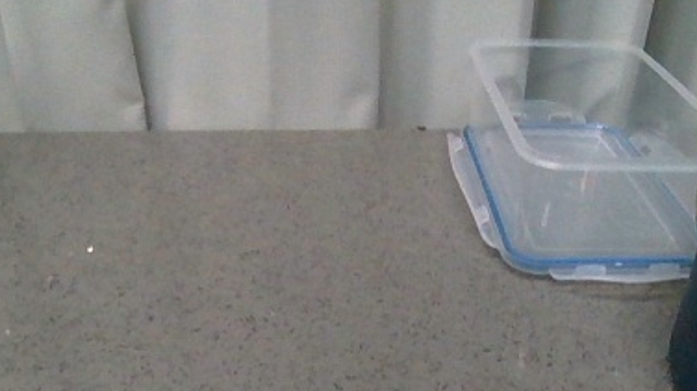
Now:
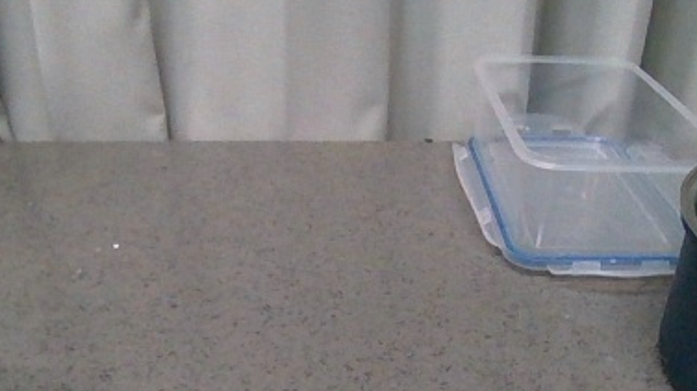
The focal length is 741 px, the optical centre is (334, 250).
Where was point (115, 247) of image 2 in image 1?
[89, 251]
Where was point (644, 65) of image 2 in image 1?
[648, 49]
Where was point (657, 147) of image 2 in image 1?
[662, 136]
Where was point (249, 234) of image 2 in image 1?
[232, 235]
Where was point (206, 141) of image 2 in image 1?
[187, 131]
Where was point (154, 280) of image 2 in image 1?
[130, 288]
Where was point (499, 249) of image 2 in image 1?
[498, 250]
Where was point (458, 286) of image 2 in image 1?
[454, 292]
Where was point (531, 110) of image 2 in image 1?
[529, 96]
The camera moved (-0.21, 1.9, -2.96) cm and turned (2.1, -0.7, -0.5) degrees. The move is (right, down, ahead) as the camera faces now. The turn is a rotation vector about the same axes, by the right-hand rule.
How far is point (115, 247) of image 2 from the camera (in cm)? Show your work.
Match in image 1: (89, 251)
Lens distortion: small
Without the rotation = (89, 251) rotated by (-2.1, 0.7, 0.5) degrees = (99, 276)
Disparity in y = 276 - 247 = 29 px
Pixels from centre = 276 - 250 = 26 px
Depth = (focal length * move down - pixels from centre * move ahead) / disparity = (741 * 1.9 - 26 * (-2.96)) / 29 = (1407.9 - (-76.96)) / 29 = 1484.86 / 29 = 51.2 cm
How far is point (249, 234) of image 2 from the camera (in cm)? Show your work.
Match in image 1: (232, 235)
Lens distortion: small
Without the rotation = (232, 235) rotated by (-2.1, 0.7, 0.5) degrees = (241, 261)
Disparity in y = 261 - 234 = 27 px
Pixels from centre = 261 - 250 = 11 px
Depth = (focal length * move down - pixels from centre * move ahead) / disparity = (741 * 1.9 - 11 * (-2.96)) / 27 = (1407.9 - (-32.56)) / 27 = 1440.46 / 27 = 53.4 cm
